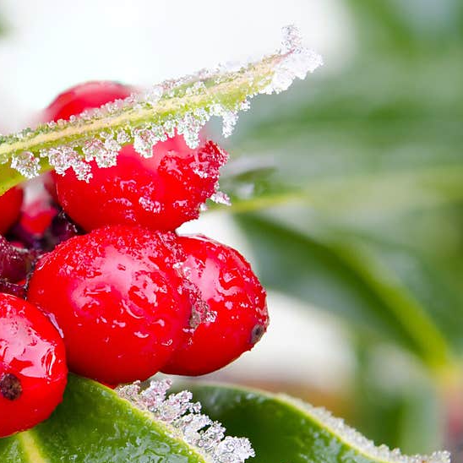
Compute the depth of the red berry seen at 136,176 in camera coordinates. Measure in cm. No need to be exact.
around 7 centimetres
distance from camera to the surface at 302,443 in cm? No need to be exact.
around 8 centimetres
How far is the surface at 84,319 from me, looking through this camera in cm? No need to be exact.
around 7 centimetres
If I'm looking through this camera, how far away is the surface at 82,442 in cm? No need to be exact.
around 7 centimetres
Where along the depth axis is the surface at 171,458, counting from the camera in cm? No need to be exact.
around 7 centimetres
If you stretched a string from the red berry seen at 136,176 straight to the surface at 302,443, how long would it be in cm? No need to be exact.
around 2 centimetres
